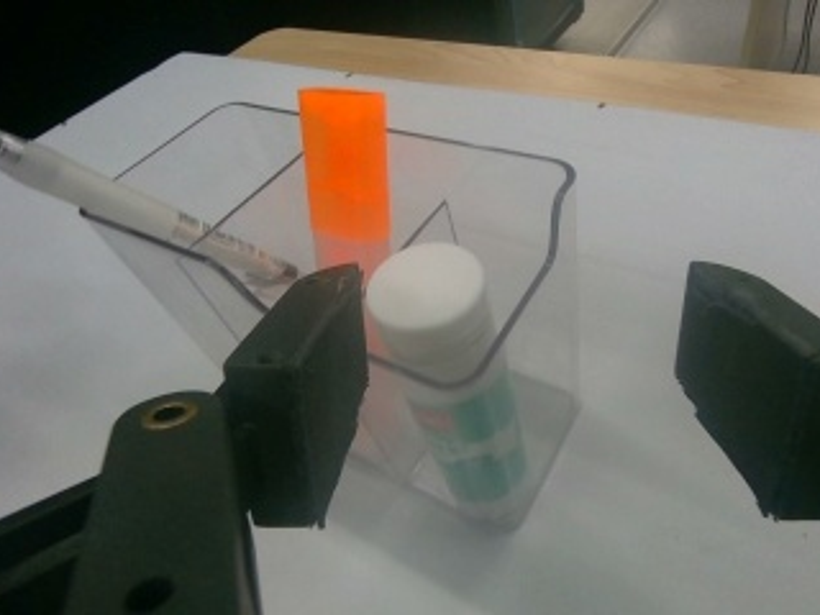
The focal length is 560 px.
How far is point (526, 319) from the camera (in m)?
0.13
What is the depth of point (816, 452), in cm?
7.4
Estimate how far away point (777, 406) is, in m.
0.08
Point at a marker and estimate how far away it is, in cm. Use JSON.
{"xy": [52, 172], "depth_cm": 14.3}
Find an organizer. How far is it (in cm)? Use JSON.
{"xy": [477, 198], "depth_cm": 15.7}
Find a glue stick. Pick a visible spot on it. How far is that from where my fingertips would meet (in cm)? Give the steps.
Where the fingertips would meet: pixel (527, 339), depth ≈ 11.2 cm
Glue stick: pixel (429, 313), depth ≈ 11.6 cm
Forward = object depth - fingertip depth = 11.6 - 11.2 = 0.4 cm
Right of the fingertips ≈ -2.0 cm
Down from the fingertips ≈ -0.5 cm
Total distance = sqrt(forward^2 + right^2 + down^2) = sqrt(0.4^2 + (-2.0)^2 + (-0.5)^2) = 2.1 cm
